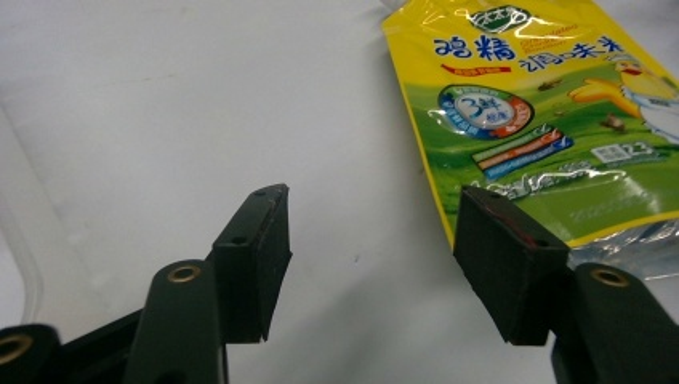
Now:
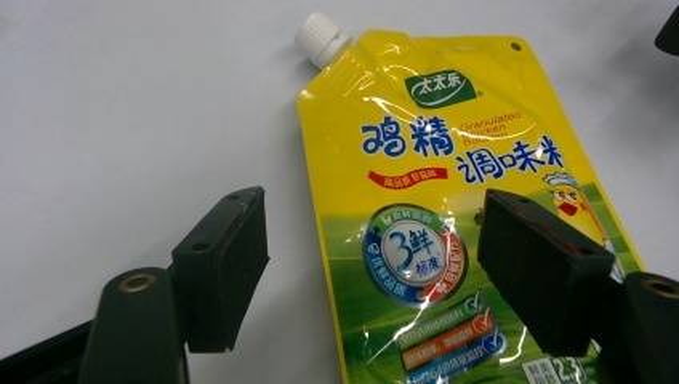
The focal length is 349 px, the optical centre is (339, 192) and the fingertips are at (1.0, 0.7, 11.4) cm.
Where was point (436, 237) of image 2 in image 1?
[503, 102]
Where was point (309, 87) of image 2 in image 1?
[388, 19]
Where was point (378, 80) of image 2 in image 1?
[446, 15]
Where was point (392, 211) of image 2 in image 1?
[463, 88]
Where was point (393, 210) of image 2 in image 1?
[463, 87]
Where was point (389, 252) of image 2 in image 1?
[462, 107]
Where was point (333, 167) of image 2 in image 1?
[412, 59]
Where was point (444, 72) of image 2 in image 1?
[502, 7]
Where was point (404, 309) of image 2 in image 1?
[477, 141]
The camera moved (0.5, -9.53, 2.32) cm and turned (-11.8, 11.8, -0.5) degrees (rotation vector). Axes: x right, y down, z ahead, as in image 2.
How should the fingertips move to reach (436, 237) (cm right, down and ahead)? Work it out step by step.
Match in image 1: (503, 102)
Lens distortion: small
Without the rotation = (503, 102) rotated by (11.8, -11.8, 0.5) degrees = (432, 31)
Disparity in y = 31 - 237 = -206 px
Pixels from centre = 31 - 192 = -161 px
Depth = (focal length * move down - pixels from centre * move ahead) / disparity = (349 * (-9.53) - (-161) * 2.32) / (-206) = (-3325.97 - (-373.52)) / (-206) = -2952.45 / (-206) = 14.3 cm
Right of the camera = (x - centre x) * depth / focal length = (436 - 339) * 14.3 / 349 = 4.0 cm
Down from the camera = (y - centre y) * depth / focal length = (237 - 192) * 14.3 / 349 = 1.8 cm
Offset = (right, down, depth) - fingertips = (4.0, 1.8, 14.3) - (1.0, 0.7, 11.4) = (3.0, 1.1, 2.9) cm
Between the fingers? no
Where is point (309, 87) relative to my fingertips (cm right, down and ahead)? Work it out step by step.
Match in image 1: (388, 19)
Lens distortion: small
Without the rotation = (388, 19) rotated by (11.8, -11.8, 0.5) degrees = (319, -80)
Disparity in y = -80 - 87 = -167 px
Pixels from centre = -80 - 192 = -272 px
Depth = (focal length * move down - pixels from centre * move ahead) / disparity = (349 * (-9.53) - (-272) * 2.32) / (-167) = (-3325.97 - (-631.04)) / (-167) = -2694.93 / (-167) = 16.1 cm
Right of the camera = (x - centre x) * depth / focal length = (309 - 339) * 16.1 / 349 = -1.4 cm
Down from the camera = (y - centre y) * depth / focal length = (87 - 192) * 16.1 / 349 = -4.8 cm
Offset = (right, down, depth) - fingertips = (-1.4, -4.8, 16.1) - (1.0, 0.7, 11.4) = (-2.4, -5.5, 4.7) cm
Between the fingers? no
